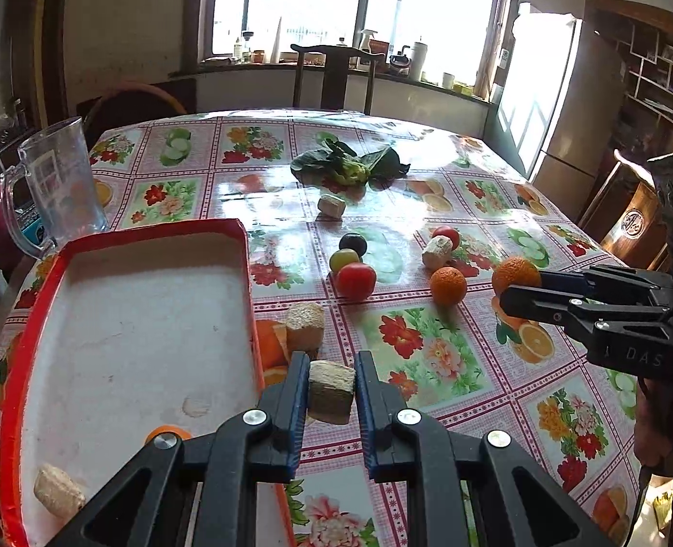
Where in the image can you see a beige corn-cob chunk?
(330, 390)

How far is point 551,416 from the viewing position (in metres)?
0.185

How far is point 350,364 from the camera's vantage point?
0.693 feet

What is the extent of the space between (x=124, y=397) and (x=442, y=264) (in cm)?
30.8

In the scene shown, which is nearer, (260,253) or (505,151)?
(260,253)

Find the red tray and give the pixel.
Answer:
[242,277]

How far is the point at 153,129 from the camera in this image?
15.21 inches

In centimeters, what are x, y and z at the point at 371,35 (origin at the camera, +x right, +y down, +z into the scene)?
(19.8, -130.9, 124.0)

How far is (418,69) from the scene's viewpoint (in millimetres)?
1376

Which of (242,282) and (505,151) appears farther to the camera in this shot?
(505,151)

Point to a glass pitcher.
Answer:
(57,187)

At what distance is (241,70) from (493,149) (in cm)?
153.0

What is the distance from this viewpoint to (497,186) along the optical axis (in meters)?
0.478

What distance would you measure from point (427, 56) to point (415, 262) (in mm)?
1702

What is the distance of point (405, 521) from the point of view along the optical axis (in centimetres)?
12.9

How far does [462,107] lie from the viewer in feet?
4.952

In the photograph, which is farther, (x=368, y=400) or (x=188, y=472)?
(x=368, y=400)

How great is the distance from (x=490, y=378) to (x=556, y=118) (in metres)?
1.515

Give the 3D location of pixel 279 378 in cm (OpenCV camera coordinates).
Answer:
(-3.9, 7.3, 19.5)

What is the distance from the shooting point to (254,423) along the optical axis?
0.244 feet

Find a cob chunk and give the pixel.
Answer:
(57, 490)
